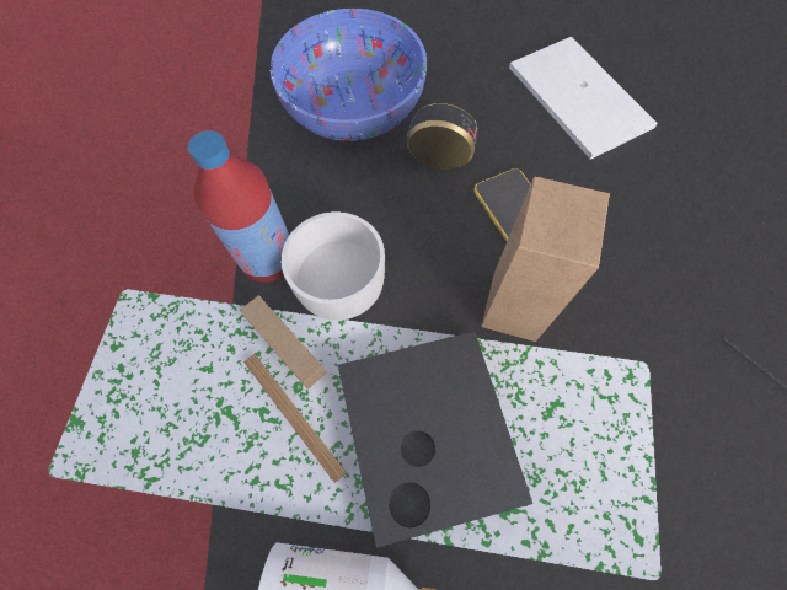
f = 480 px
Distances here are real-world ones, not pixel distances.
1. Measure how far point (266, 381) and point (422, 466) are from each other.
18.6 centimetres
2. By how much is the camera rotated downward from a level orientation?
67 deg
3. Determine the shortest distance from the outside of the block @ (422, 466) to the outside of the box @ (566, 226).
1.9 centimetres
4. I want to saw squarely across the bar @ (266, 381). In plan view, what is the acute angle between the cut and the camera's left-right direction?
39 deg
